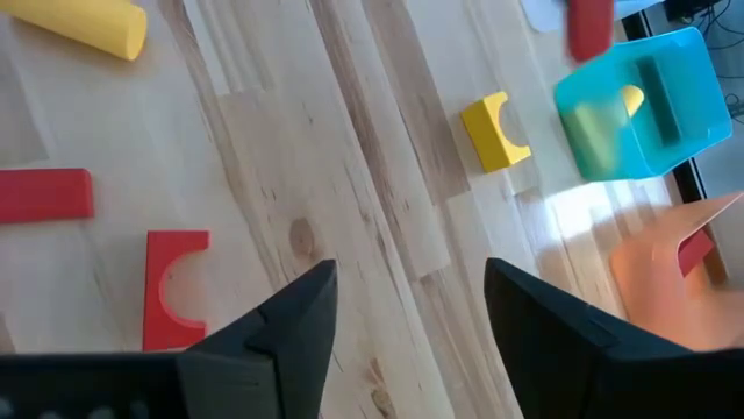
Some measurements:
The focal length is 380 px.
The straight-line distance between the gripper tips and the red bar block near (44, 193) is 19.5 cm.
